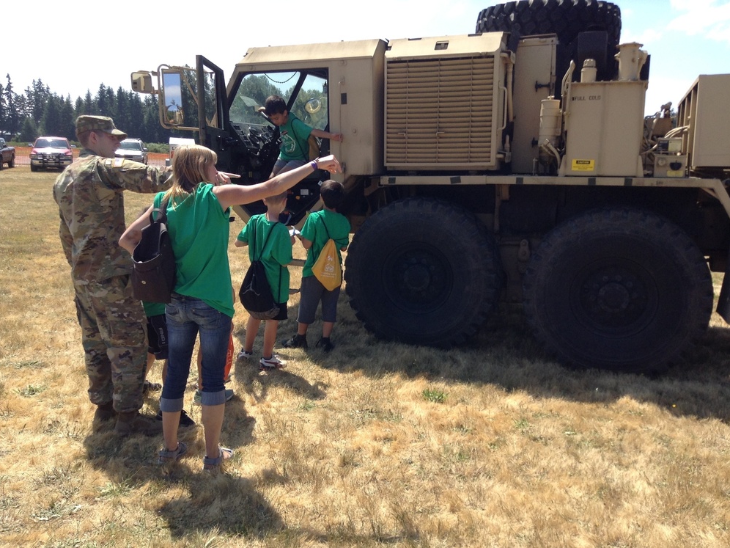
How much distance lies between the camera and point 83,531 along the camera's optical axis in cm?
288

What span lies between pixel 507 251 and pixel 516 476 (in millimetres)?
2518

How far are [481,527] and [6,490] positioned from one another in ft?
7.86

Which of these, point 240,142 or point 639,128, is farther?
point 240,142

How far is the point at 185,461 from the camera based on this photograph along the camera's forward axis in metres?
3.53

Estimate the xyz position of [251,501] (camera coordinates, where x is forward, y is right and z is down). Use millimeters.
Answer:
(3121, -567, 1138)

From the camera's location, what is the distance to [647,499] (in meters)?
3.06

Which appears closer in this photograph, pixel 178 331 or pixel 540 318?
pixel 178 331

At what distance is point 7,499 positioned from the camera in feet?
10.2

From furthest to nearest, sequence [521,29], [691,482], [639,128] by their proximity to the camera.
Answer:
[521,29] → [639,128] → [691,482]

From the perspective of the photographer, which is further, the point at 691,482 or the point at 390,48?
the point at 390,48

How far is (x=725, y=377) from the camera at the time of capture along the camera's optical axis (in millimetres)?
4805

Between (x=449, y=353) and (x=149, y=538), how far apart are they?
9.74 feet

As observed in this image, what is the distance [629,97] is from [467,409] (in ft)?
8.51

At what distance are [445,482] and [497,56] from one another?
3332 millimetres

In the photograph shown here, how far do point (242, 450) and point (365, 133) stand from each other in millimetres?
2943

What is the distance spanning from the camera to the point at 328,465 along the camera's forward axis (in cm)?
346

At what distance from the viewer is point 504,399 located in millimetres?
4352

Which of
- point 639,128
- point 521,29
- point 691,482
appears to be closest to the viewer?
point 691,482

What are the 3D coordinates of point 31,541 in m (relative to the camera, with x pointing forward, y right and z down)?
(2.80, -1.50, 1.20)

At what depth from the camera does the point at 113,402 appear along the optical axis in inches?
152

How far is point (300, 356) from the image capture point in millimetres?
5297

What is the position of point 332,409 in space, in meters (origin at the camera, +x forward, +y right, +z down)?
(4.21, -0.22, 0.92)
